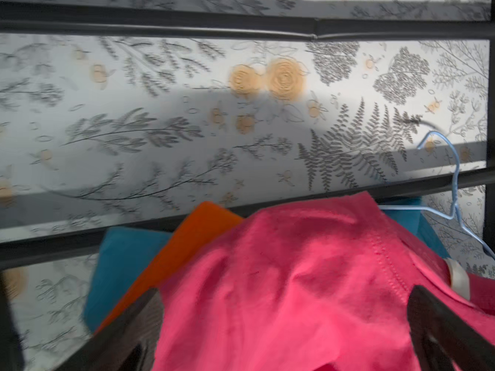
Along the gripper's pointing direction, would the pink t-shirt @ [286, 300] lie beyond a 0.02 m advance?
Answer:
yes
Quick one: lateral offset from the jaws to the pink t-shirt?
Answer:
right by 0.003 m
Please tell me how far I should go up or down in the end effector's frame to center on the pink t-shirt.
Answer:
down by 0.052 m
